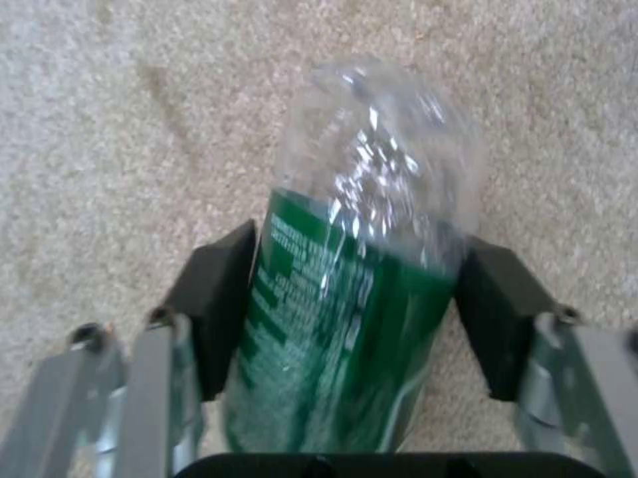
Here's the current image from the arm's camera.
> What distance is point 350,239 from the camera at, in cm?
8.7cm
